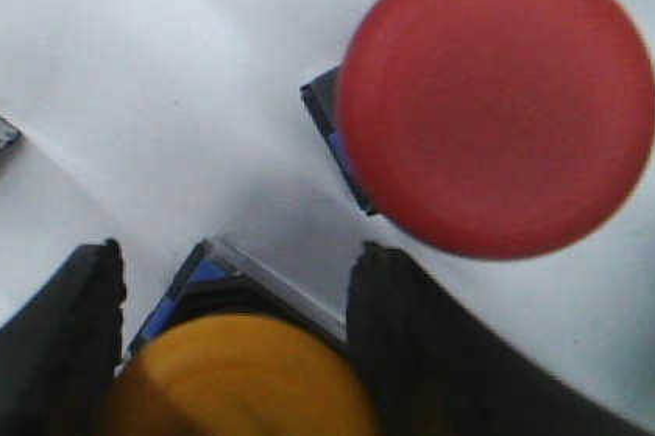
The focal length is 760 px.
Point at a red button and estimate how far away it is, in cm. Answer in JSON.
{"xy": [498, 103], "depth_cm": 9.2}
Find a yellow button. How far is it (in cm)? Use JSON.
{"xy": [233, 424], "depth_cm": 9.7}
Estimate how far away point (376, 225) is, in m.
0.167
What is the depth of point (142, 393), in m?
0.099
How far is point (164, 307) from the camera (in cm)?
13.6
